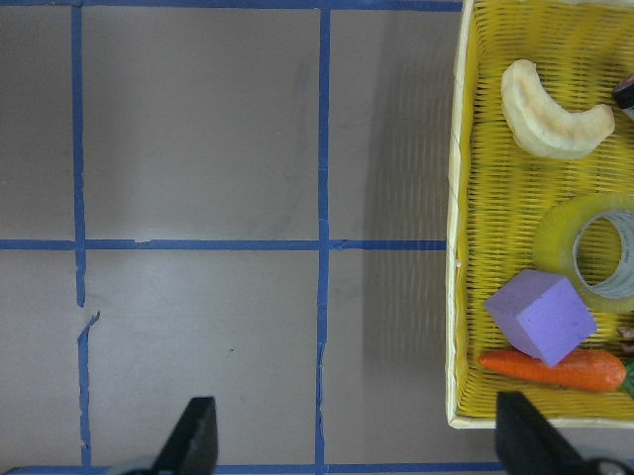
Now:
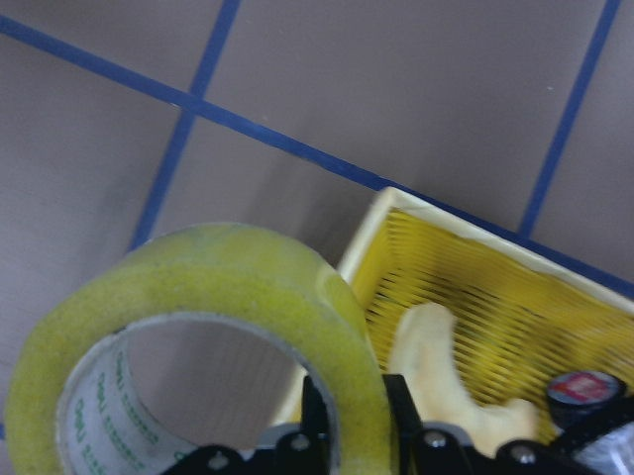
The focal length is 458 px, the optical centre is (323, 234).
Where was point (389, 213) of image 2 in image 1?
[475, 4]
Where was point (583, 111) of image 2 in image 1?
out of view
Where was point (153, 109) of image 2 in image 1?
[304, 16]
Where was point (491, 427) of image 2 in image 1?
[584, 120]
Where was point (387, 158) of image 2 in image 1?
out of view
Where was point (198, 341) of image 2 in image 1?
[381, 147]
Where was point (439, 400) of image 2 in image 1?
[545, 111]
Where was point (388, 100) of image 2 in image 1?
out of view
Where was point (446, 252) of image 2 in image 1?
[515, 21]
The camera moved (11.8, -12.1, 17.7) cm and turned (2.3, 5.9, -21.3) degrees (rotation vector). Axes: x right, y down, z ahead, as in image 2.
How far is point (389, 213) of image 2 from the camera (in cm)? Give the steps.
Match in image 1: (475, 4)
Lens distortion: small
With the camera's turn undone = (475, 4) rotated by (-2.3, -5.9, 21.3) degrees = (488, 92)
Shift in y = 92 − 213 = -121 px
Pixels from centre = 92 − 234 = -142 px
Depth = (focal length × move down − pixels from centre × move ahead) ÷ shift = (458 × (-12.1) − (-142) × 17.7) ÷ (-121) = (-5541.8 − (-2513.4)) ÷ (-121) = -3028.4 ÷ (-121) = 25.0 cm
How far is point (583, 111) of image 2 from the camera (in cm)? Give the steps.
Match in image 1: out of view, so can't triangulate
Depth ≈ 31.4 cm
